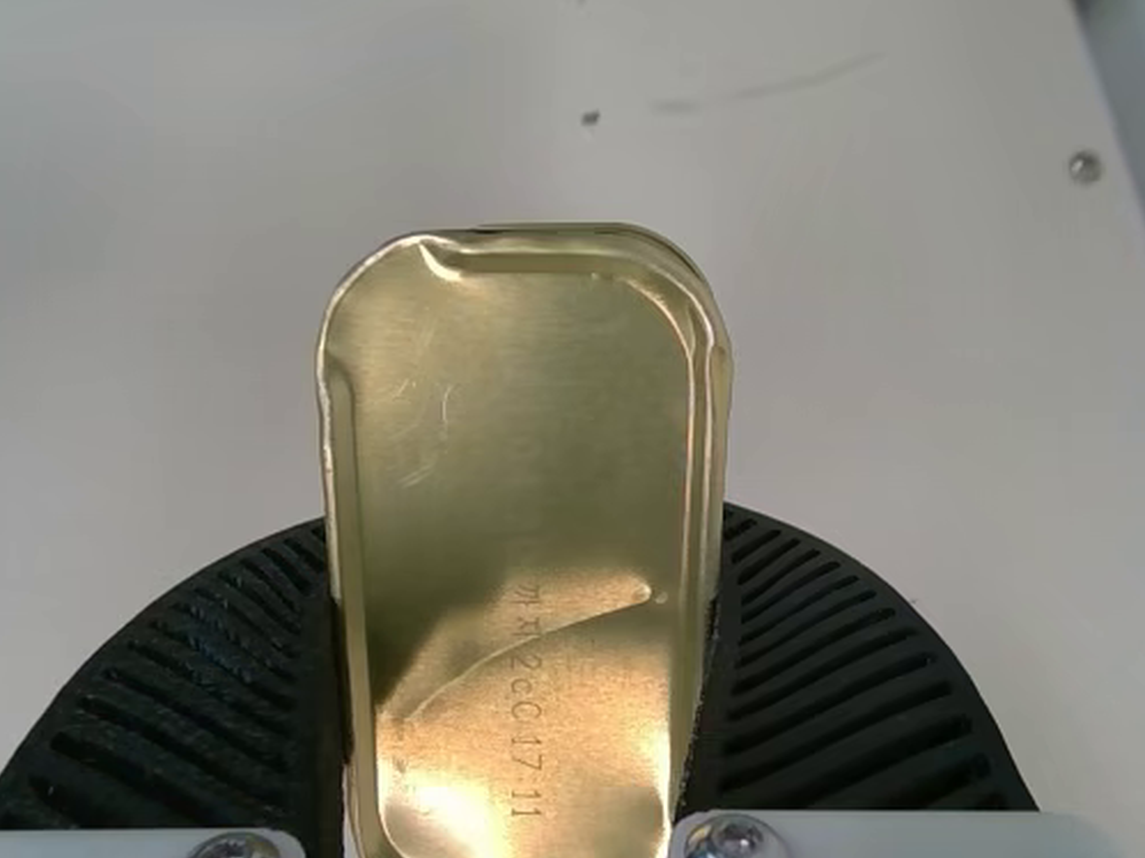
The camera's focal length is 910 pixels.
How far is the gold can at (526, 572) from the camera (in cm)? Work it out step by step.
Real size ≈ 4.4 cm
Edge pixels: (331, 572), (717, 572)
Apparent size = 717 - 331 = 386 px
Distance from the camera = focal length * real size / apparent size = 910 * 4.4 / 386 = 10.4 cm
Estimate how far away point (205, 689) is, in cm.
8.9
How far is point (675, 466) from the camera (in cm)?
10.1
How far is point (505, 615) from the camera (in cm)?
10.5
